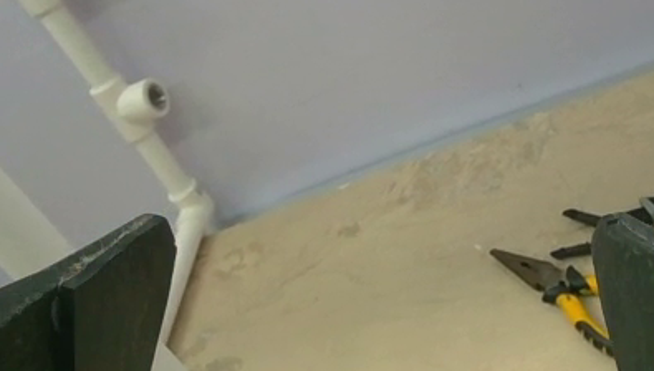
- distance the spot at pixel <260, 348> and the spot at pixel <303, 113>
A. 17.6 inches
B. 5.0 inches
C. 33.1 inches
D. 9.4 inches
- D
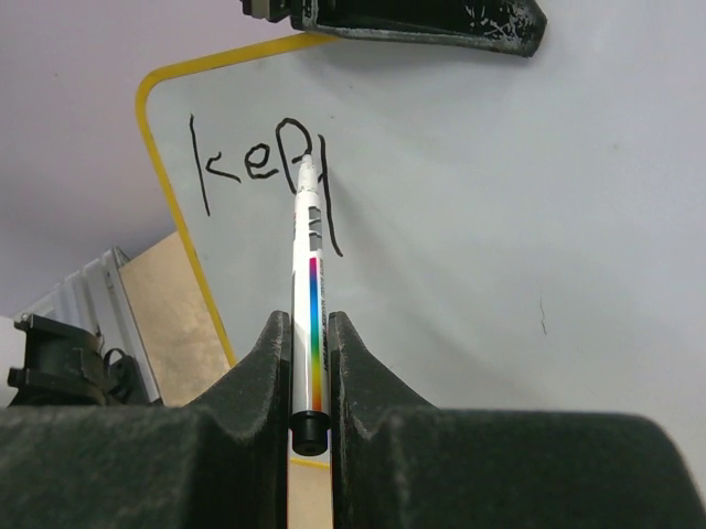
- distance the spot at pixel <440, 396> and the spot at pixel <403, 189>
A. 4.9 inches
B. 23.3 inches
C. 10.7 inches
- A
